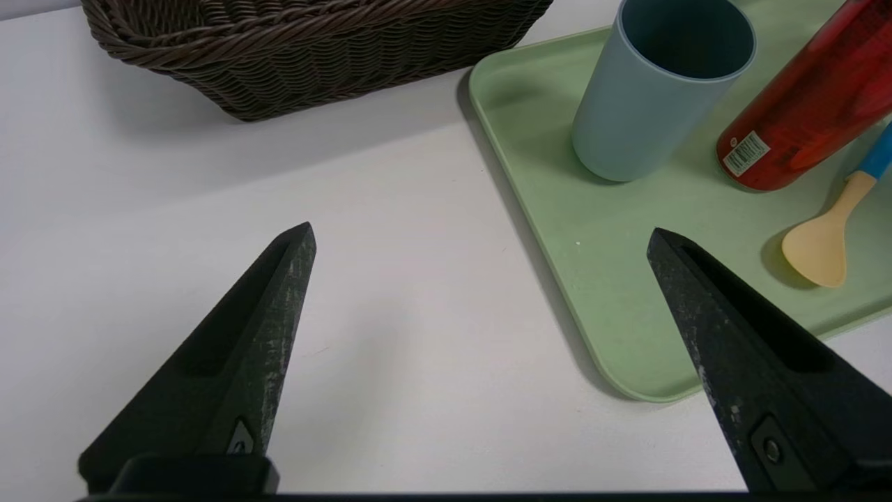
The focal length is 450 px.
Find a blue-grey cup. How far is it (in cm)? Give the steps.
Pixel: (679, 47)
Edges: (607, 40), (700, 120)
Size in the image = sqrt((700 - 607)^2 + (120 - 40)^2) = 123 px
Actual size: about 6.7 cm
Depth = focal length * actual size / size in the image = 450 * 6.7 / 123 = 24.5 cm
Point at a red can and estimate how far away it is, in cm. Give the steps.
Pixel: (825, 98)
Edges: (787, 65), (859, 133)
Size in the image = sqrt((859 - 787)^2 + (133 - 65)^2) = 99 px
Actual size: about 5.4 cm
Depth = focal length * actual size / size in the image = 450 * 5.4 / 99 = 24.5 cm
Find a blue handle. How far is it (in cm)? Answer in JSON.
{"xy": [878, 159], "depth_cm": 30.4}
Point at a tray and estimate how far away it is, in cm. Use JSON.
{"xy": [593, 217], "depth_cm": 29.8}
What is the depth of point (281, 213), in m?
0.30
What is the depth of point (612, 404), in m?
0.25
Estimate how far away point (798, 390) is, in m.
0.07
